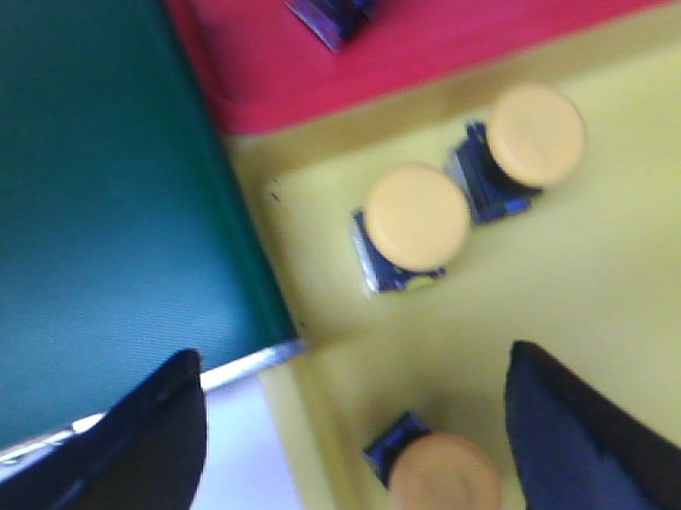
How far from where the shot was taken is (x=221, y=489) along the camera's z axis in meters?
0.269

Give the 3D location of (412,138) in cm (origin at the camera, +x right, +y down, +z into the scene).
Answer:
(3.6, -5.9, 29.5)

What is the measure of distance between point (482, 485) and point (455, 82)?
0.176 m

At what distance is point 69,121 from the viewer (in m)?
0.213

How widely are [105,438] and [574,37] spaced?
27.7 cm

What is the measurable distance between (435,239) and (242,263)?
0.229ft

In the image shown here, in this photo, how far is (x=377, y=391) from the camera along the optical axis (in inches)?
10.88

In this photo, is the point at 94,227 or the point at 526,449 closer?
the point at 526,449

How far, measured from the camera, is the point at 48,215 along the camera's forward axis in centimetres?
20.9

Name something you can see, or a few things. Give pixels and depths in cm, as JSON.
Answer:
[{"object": "yellow tray", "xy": [646, 268], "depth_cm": 29.3}, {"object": "red tray", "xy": [477, 16], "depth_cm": 30.9}]

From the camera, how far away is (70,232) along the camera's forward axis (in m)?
0.209

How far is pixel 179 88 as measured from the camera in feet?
0.721

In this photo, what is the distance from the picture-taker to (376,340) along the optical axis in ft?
0.920

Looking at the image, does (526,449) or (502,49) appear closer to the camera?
(526,449)

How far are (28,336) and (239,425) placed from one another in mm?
105

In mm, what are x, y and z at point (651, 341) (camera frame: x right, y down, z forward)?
(150, 42, 287)

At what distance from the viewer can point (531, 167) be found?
21.9 centimetres

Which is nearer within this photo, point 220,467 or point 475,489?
point 475,489
